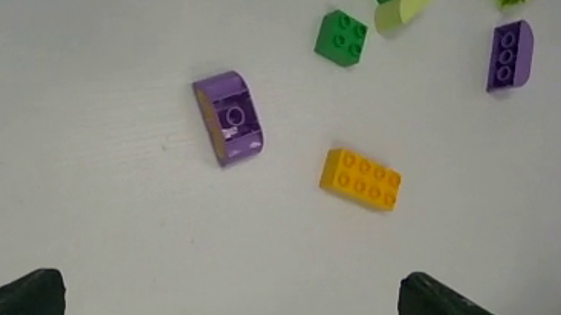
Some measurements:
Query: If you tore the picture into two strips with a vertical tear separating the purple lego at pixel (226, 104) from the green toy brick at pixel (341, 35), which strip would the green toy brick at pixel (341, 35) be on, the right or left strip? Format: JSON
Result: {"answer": "right"}
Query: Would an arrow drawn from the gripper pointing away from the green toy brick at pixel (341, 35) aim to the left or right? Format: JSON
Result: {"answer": "left"}
